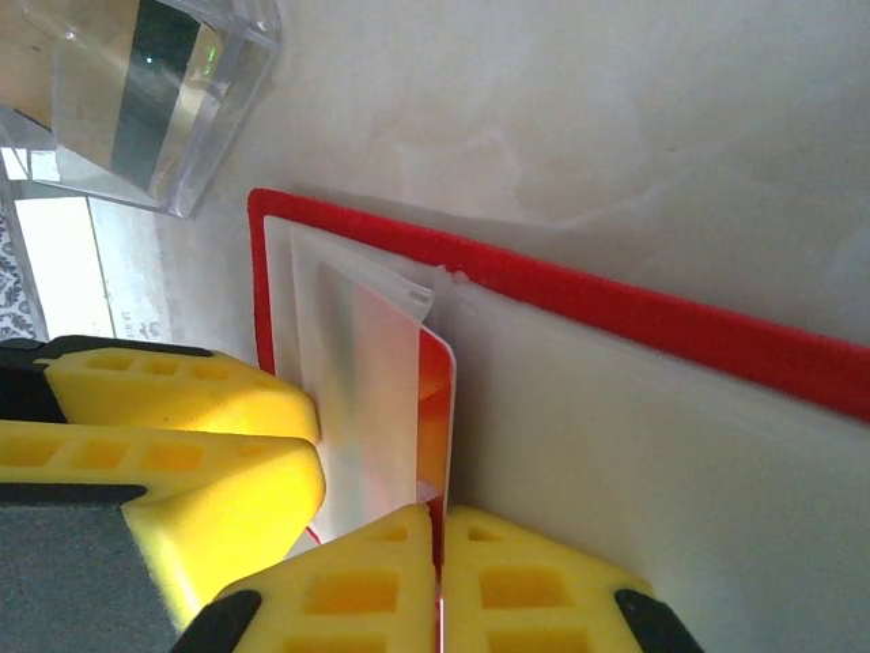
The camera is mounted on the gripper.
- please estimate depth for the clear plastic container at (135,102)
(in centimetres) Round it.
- approximately 15 cm
